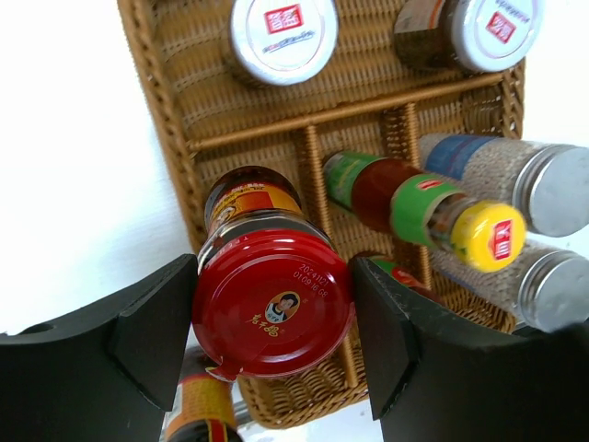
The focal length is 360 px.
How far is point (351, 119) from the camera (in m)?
0.330
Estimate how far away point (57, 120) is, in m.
0.274
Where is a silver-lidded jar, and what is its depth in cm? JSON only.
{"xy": [279, 43], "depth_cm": 20.3}
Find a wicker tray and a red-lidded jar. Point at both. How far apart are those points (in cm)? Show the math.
Wicker tray: pixel (366, 103), depth ≈ 27.2 cm
Red-lidded jar: pixel (272, 312), depth ≈ 14.1 cm
Gap in the image plane ≈ 14.2 cm
Depth gap = 27.2 - 14.1 = 13.1 cm
Straight-line distance = √(gap in the image plane² + depth gap²) = √(14.2² + 13.1²) = 19.3 cm
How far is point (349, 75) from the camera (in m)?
0.316
